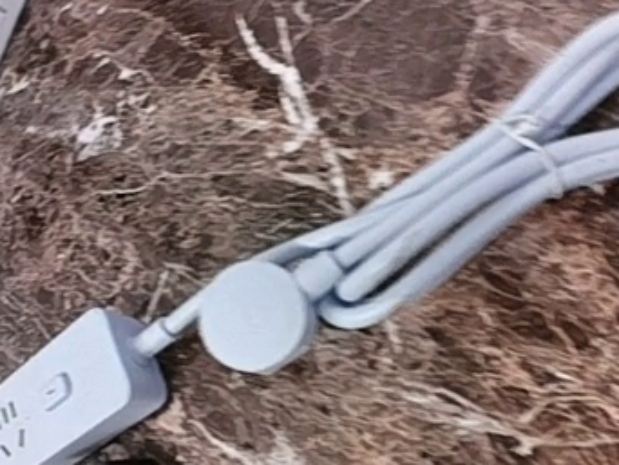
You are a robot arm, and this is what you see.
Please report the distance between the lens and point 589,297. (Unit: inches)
7.3 in.
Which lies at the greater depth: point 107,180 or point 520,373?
Point 107,180.
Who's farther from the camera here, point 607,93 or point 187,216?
Point 187,216.
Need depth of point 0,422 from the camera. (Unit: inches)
9.6 in.
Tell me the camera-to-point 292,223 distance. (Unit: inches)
9.4 in.
